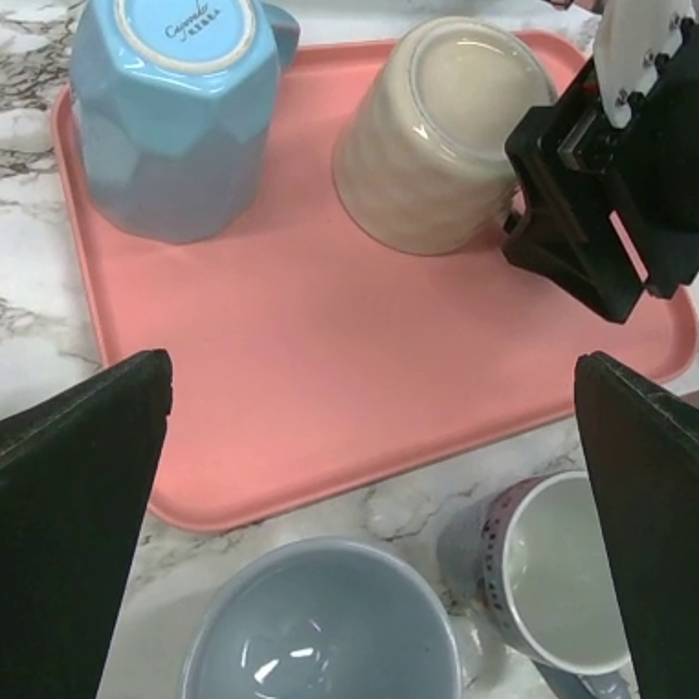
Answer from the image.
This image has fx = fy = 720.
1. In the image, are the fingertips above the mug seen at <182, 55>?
No
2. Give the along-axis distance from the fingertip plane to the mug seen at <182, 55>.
~5.2in
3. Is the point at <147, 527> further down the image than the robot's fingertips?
Yes
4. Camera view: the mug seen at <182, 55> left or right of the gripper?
Left
